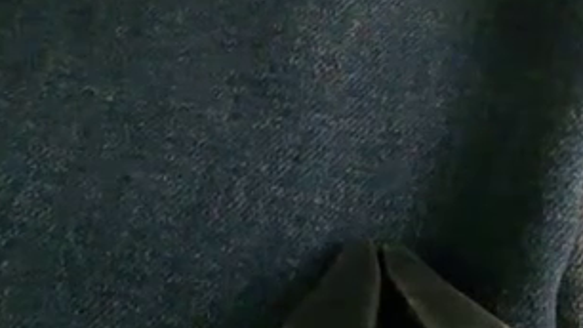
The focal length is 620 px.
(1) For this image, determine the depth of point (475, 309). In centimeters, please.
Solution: 7.9 cm
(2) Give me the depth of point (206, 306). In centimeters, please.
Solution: 10.0 cm
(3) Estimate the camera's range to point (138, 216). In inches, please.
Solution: 4.0 in
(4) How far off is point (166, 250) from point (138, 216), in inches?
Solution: 0.3 in
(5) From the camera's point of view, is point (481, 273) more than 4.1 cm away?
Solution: yes
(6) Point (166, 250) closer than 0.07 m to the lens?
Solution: no
